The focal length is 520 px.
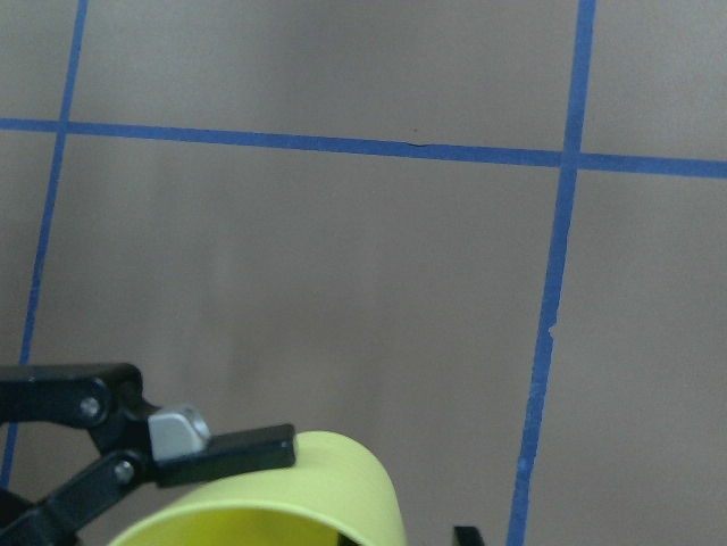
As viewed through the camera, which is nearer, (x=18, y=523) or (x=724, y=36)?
(x=18, y=523)

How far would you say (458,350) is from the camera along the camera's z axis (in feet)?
1.070

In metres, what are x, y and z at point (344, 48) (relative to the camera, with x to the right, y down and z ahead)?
(-0.013, -0.154, 0.362)

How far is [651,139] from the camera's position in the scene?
304 mm

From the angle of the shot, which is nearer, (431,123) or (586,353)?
(586,353)

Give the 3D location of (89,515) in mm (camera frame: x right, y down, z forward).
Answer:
(-79, 70, 150)

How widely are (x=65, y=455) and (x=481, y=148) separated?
1.254 feet

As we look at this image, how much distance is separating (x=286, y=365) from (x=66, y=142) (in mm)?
263

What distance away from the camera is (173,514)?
13.2cm

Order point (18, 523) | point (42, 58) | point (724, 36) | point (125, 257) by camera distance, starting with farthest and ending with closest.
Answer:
point (42, 58), point (125, 257), point (724, 36), point (18, 523)

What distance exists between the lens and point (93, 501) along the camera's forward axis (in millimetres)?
149

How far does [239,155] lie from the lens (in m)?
0.380

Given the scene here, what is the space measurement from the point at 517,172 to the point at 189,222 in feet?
0.769

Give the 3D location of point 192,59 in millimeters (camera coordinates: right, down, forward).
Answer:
(-130, -160, 397)

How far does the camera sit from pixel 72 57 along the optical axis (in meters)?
0.431

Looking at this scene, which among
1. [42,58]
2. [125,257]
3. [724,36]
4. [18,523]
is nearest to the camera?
[18,523]

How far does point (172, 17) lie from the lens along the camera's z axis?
0.405 m

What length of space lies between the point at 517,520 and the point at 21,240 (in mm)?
431

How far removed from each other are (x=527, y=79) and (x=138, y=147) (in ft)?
0.948

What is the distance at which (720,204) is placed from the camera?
0.956 feet

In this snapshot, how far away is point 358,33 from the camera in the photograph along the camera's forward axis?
360 mm

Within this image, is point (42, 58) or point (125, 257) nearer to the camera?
point (125, 257)

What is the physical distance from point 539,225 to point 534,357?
0.079 m
